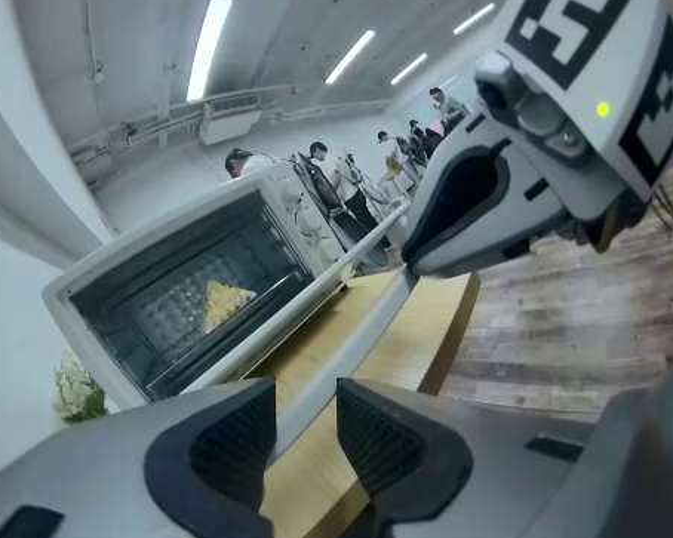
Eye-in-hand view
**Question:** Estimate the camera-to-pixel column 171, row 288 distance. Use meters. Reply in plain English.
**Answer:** The depth of pixel column 171, row 288 is 0.275 m.

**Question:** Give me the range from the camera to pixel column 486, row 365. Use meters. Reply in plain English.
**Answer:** The depth of pixel column 486, row 365 is 0.854 m.

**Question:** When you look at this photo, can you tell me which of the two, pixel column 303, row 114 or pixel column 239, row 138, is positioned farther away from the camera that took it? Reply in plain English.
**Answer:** Seen from the camera, of pixel column 303, row 114 and pixel column 239, row 138 the further one is pixel column 303, row 114.

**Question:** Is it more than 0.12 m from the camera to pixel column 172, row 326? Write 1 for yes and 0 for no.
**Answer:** 1

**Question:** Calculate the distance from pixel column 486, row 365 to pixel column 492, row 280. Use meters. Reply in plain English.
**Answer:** Pixel column 486, row 365 and pixel column 492, row 280 sit about 0.609 m from each other.

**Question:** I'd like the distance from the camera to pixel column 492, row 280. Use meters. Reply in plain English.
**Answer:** In this image, the depth of pixel column 492, row 280 is roughly 1.262 m.

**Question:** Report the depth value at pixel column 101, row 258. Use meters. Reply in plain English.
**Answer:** Pixel column 101, row 258 is at a depth of 0.175 m.

